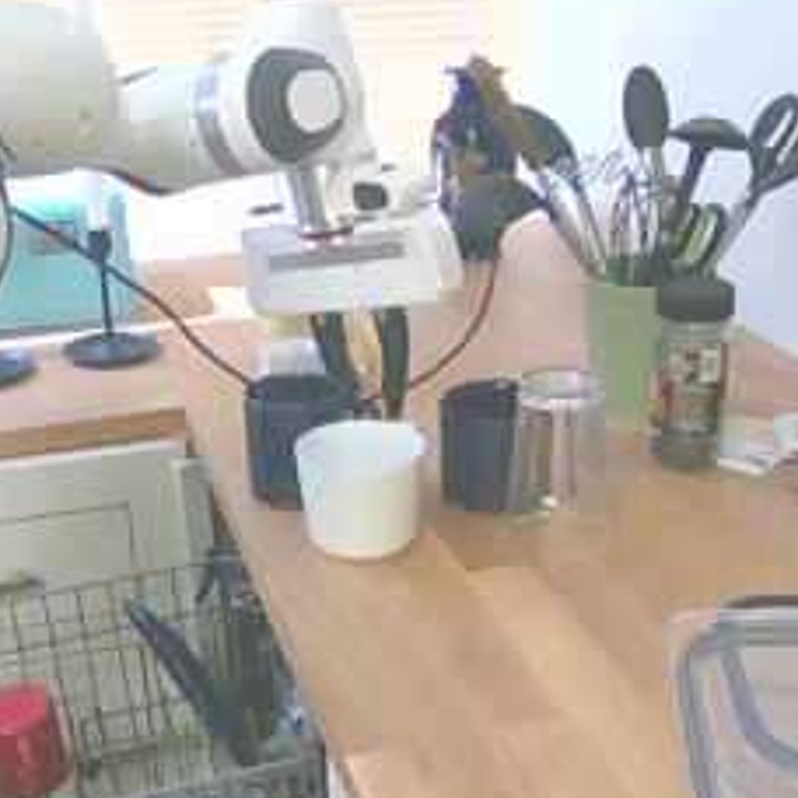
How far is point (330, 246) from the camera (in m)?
1.135
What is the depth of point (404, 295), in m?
1.104
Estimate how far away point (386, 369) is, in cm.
114.9
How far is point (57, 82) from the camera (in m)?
0.804
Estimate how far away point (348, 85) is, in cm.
107.7
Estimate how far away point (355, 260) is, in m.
1.121
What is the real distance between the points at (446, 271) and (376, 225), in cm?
6.6
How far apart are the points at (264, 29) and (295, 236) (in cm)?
18.0
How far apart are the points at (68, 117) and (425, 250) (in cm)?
35.4
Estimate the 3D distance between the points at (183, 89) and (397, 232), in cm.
20.2
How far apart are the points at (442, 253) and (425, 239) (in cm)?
2.0
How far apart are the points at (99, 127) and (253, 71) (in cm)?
19.1
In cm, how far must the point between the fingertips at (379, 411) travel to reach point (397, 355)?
5.7
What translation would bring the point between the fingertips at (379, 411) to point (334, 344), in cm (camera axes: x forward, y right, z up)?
-0.9, -4.0, 5.7
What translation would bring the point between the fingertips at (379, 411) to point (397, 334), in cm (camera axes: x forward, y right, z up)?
-3.6, 1.2, 6.4
